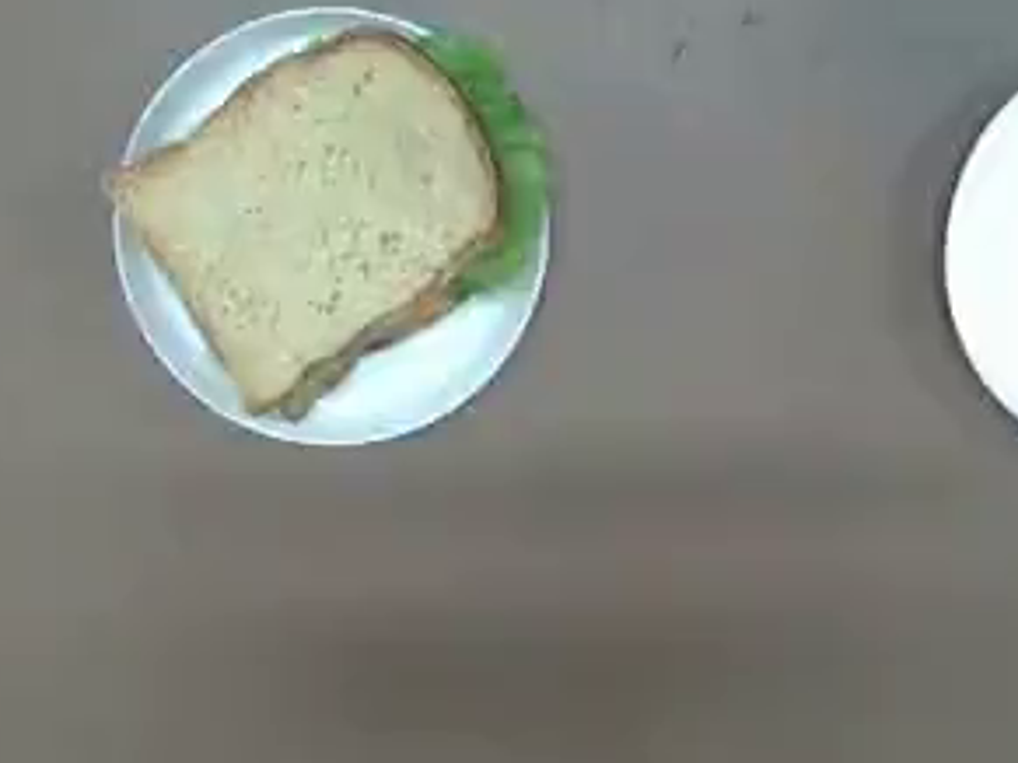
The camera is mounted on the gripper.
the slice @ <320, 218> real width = 0.137m
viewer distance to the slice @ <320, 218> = 0.527m
